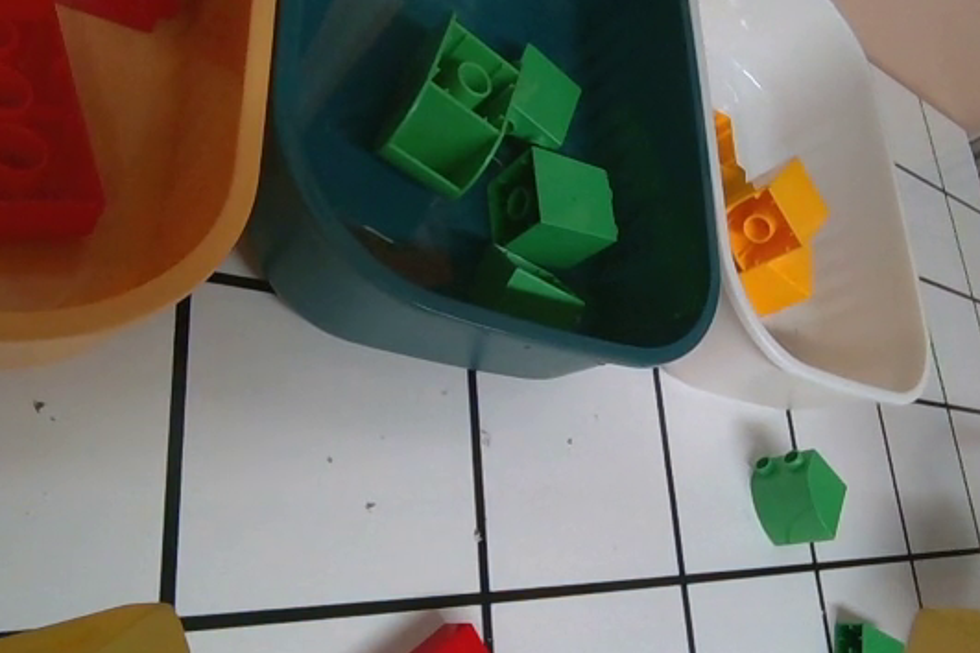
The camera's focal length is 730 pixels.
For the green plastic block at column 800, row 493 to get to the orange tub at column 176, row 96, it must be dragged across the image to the left.
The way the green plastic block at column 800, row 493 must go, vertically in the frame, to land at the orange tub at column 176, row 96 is up.
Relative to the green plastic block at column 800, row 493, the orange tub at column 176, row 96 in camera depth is closer.
